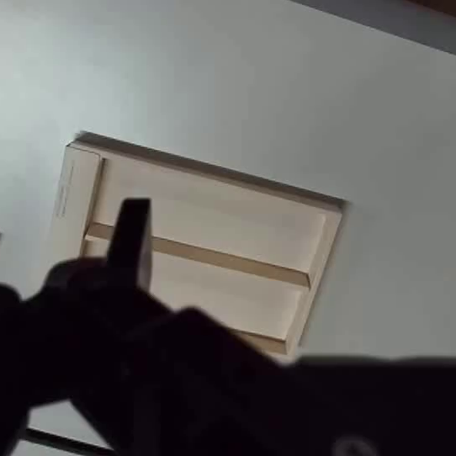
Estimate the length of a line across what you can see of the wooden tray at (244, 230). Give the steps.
True size ≈ 29.2 cm
Opposite edges: (54, 209), (319, 280)
Apparent size = √((319 − 54)² + (280 − 209)²) = 274 px
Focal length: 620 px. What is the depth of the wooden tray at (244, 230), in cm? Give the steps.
Distance from the camera = focal length × true size / apparent size = 620 × 29.2 / 274 = 66.1 cm
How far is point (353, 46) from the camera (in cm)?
60.5
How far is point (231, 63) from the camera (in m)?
0.61
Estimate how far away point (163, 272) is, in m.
0.67
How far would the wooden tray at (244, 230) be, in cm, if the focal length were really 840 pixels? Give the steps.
Distance from the camera = focal length × true size / apparent size = 840 × 29.2 / 274 = 89.5 cm
